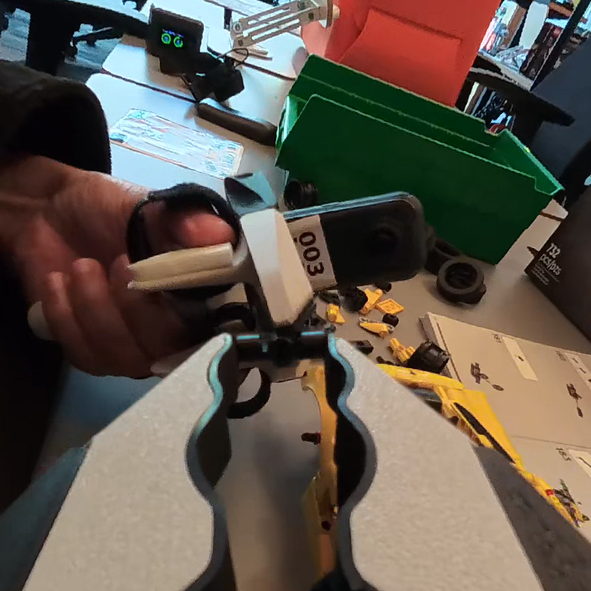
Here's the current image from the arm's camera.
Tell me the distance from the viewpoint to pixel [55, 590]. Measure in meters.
0.063 m

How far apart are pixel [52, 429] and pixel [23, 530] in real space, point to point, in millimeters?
195 mm

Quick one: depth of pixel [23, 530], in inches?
2.8 in

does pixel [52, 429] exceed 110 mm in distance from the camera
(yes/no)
yes

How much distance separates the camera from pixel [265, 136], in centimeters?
71.5 cm

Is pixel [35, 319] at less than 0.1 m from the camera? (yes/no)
no

